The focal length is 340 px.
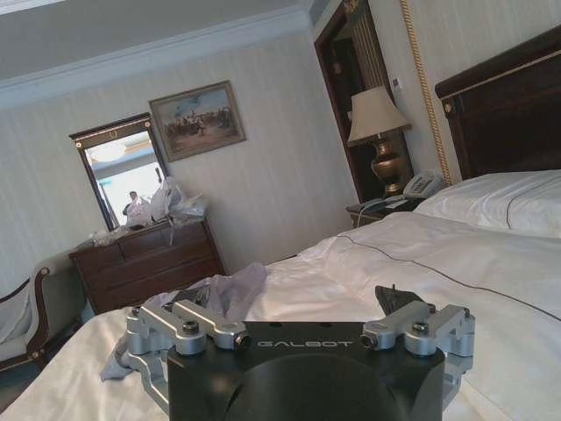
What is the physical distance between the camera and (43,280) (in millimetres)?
2586

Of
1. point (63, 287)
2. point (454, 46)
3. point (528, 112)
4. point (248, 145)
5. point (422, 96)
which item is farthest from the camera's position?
point (248, 145)

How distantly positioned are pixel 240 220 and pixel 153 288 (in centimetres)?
107.0

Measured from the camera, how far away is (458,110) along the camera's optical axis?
1.78m

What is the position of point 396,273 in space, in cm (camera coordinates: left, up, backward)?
(-31.6, -15.9, -90.2)

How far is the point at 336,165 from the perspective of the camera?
11.960ft

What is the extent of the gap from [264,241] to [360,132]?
5.599ft

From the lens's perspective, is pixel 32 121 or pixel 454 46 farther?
pixel 32 121

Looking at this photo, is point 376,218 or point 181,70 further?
point 181,70

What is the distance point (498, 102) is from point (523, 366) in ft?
4.74

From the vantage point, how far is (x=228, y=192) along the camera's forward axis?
3493 millimetres

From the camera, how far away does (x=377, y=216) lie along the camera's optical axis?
2.02 meters

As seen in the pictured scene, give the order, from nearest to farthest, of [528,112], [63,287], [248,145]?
1. [528,112]
2. [63,287]
3. [248,145]

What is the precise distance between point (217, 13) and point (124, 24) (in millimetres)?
825

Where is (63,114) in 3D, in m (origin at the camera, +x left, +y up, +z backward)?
(1.997, 0.924, -3.189)

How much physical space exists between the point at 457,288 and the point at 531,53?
1.15 meters

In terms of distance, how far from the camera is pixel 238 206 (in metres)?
3.52

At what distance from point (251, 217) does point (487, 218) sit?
2.51 meters

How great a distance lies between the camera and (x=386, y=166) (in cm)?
230.8

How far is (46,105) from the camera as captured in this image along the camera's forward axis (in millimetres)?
3160

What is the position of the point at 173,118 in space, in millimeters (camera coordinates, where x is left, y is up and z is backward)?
(1003, 920, -3347)

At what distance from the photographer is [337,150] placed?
11.934 feet
